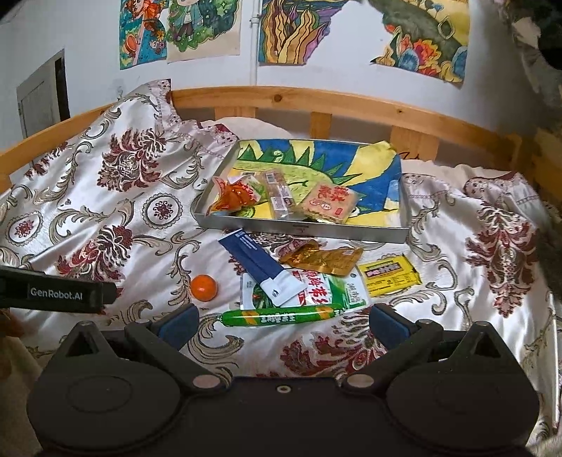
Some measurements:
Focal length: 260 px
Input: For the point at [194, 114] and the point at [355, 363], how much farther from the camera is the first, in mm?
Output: approximately 422 millimetres
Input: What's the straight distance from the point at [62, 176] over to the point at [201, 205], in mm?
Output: approximately 297 millimetres
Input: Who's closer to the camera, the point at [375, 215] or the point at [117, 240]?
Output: the point at [117, 240]
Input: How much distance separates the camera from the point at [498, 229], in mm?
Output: approximately 297 millimetres
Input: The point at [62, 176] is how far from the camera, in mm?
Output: approximately 356 millimetres
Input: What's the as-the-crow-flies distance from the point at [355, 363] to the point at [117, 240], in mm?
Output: approximately 363 millimetres
